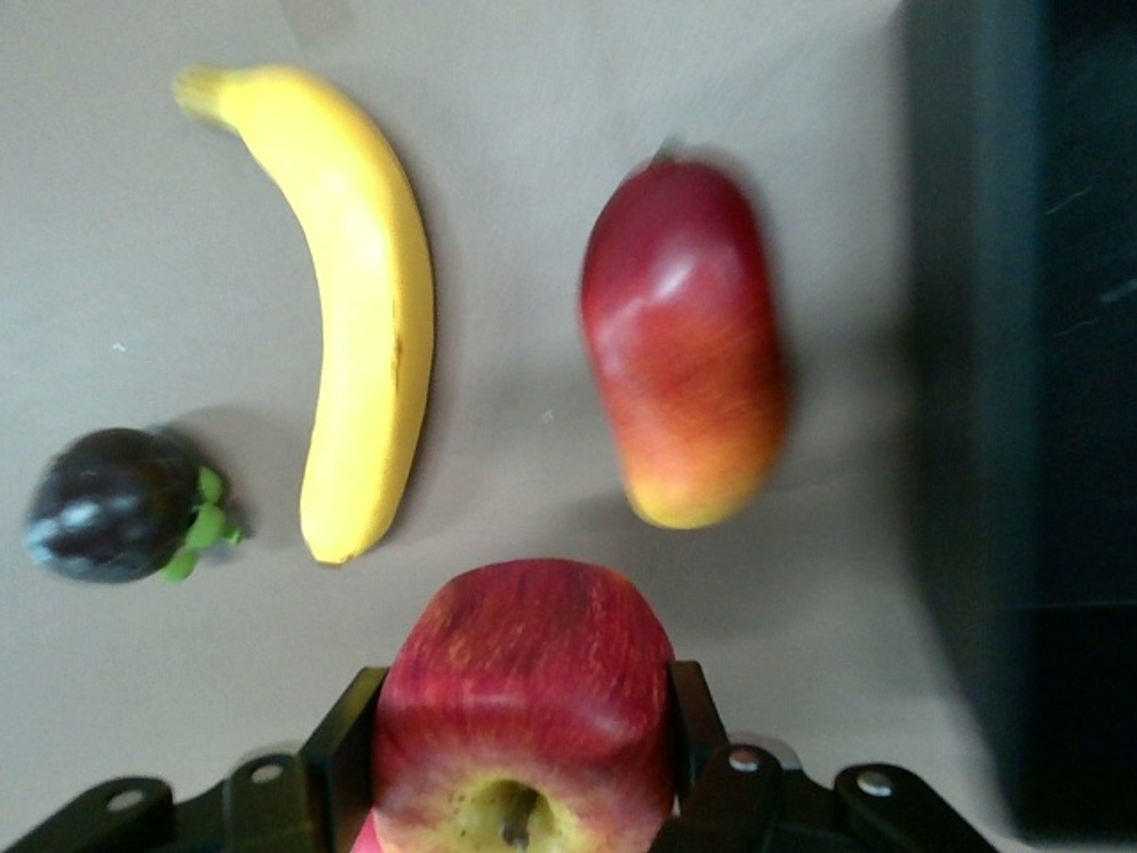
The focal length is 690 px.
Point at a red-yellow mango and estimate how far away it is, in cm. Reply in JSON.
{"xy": [684, 340], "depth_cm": 19.9}
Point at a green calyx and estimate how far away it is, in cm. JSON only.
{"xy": [210, 526], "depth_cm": 28.9}
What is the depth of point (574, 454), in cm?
27.6
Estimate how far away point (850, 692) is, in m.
0.29
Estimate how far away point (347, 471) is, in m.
0.26
